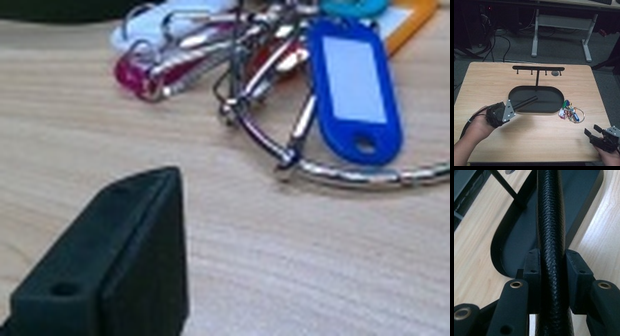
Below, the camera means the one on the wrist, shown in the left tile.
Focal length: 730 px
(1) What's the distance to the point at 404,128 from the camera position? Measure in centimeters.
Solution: It's about 18.3 centimeters away.
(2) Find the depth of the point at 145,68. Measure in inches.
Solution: The depth is 8.7 inches.
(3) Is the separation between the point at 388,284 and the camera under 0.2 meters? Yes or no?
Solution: Yes.
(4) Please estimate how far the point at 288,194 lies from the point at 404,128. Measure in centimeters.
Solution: Approximately 3.5 centimeters.
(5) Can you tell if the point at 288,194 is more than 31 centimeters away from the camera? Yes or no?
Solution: No.
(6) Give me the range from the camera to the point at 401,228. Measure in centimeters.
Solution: The camera is 16.1 centimeters from the point at 401,228.
